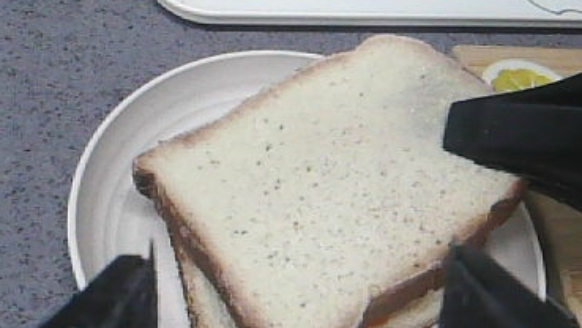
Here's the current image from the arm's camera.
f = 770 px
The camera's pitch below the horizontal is 49 degrees.
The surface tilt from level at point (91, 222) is 58 degrees.
